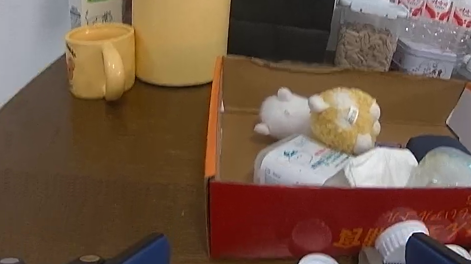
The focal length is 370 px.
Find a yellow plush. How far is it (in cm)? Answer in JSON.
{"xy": [344, 116], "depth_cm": 29.1}
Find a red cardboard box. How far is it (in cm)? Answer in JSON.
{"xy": [253, 221], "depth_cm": 23.0}
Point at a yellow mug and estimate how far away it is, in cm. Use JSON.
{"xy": [99, 51], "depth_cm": 39.4}
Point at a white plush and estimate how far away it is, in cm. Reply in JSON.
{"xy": [284, 112], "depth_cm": 35.9}
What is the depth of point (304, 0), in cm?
57.7
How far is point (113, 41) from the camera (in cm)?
40.3
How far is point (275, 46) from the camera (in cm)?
61.2
